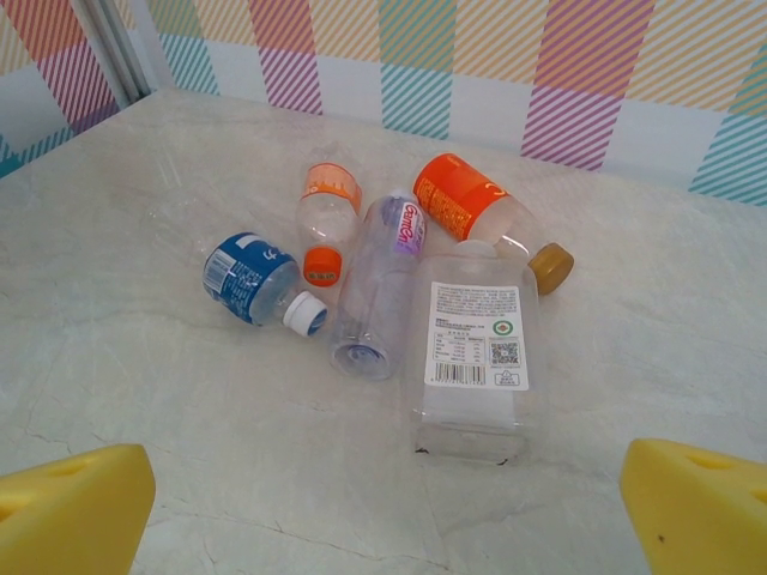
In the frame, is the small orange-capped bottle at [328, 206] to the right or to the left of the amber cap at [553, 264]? left
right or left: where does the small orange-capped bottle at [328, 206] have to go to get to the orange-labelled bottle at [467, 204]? right
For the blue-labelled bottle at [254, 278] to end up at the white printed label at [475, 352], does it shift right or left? right
